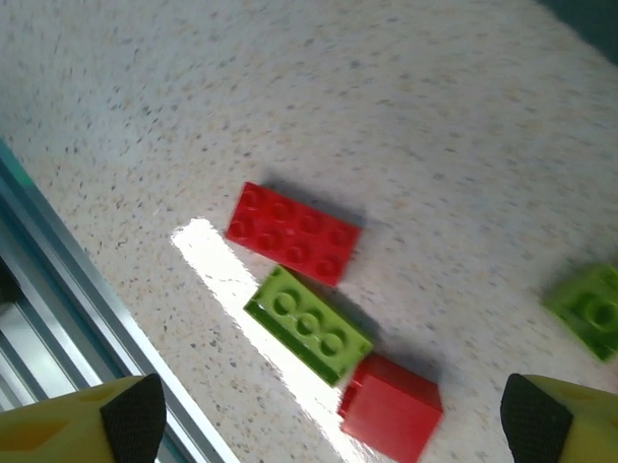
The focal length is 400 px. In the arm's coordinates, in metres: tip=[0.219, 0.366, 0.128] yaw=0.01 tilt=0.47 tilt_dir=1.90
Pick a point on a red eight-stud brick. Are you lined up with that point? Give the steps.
Red eight-stud brick: pixel (293, 234)
Spot straight below the gripper: (367, 310)
Offset right in the picture ~ -0.036 m
Offset up in the picture ~ 0.040 m
Picture right, in the arm's axes = (cos(yaw), sin(yaw)) = (cos(0.01), sin(0.01)) = (1.000, 0.010)
Picture up, in the arm's axes = (-sin(yaw), cos(yaw)) = (-0.010, 1.000)
Move = offset right * picture right + offset up * picture up = -0.036 * (1.000, 0.010) + 0.040 * (-0.010, 1.000) = (-0.036, 0.040) m
Target = tip + move = (0.219, 0.366) + (-0.036, 0.040) = (0.183, 0.406) m
Length of the move = sqrt((-0.036)**2 + 0.040**2) = 0.054 m
Lined up (within 0.02 m)? 0.054 >= 0.02, so no
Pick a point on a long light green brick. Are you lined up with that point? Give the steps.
Long light green brick: pixel (307, 323)
Spot straight below the gripper: (367, 310)
Offset right in the picture ~ -0.031 m
Offset up in the picture ~ -0.007 m
Picture right, in the arm's axes = (cos(yaw), sin(yaw)) = (cos(0.01), sin(0.01)) = (1.000, 0.010)
Picture up, in the arm's axes = (-sin(yaw), cos(yaw)) = (-0.010, 1.000)
Move = offset right * picture right + offset up * picture up = -0.031 * (1.000, 0.010) + (-0.007) * (-0.010, 1.000) = (-0.031, -0.007) m
Target = tip + move = (0.219, 0.366) + (-0.031, -0.007) = (0.188, 0.359) m
Length of the move = sqrt((-0.031)**2 + (-0.007)**2) = 0.032 m
Lined up (within 0.02 m)? 0.032 >= 0.02, so no
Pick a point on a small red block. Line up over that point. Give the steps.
Small red block: pixel (391, 409)
Spot straight below the gripper: (367, 310)
Offset right in the picture ~ 0.013 m
Offset up in the picture ~ -0.040 m
Picture right, in the arm's axes = (cos(yaw), sin(yaw)) = (cos(0.01), sin(0.01)) = (1.000, 0.010)
Picture up, in the arm's axes = (-sin(yaw), cos(yaw)) = (-0.010, 1.000)
Move = offset right * picture right + offset up * picture up = 0.013 * (1.000, 0.010) + (-0.040) * (-0.010, 1.000) = (0.013, -0.040) m
Target = tip + move = (0.219, 0.366) + (0.013, -0.040) = (0.232, 0.326) m
Length of the move = sqrt(0.013**2 + (-0.040)**2) = 0.042 m
Lined up to begin with (within 0.02 m)? 0.042 >= 0.02, so no
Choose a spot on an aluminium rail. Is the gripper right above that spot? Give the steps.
Aluminium rail: pixel (93, 336)
Spot straight below the gripper: (367, 310)
Offset right in the picture ~ -0.174 m
Offset up in the picture ~ -0.022 m
Picture right, in the arm's axes = (cos(yaw), sin(yaw)) = (cos(0.01), sin(0.01)) = (1.000, 0.010)
Picture up, in the arm's axes = (-sin(yaw), cos(yaw)) = (-0.010, 1.000)
Move = offset right * picture right + offset up * picture up = -0.174 * (1.000, 0.010) + (-0.022) * (-0.010, 1.000) = (-0.174, -0.024) m
Target = tip + move = (0.219, 0.366) + (-0.174, -0.024) = (0.045, 0.342) m
Length of the move = sqrt((-0.174)**2 + (-0.024)**2) = 0.176 m
Lined up (within 0.02 m)? 0.176 >= 0.02, so no
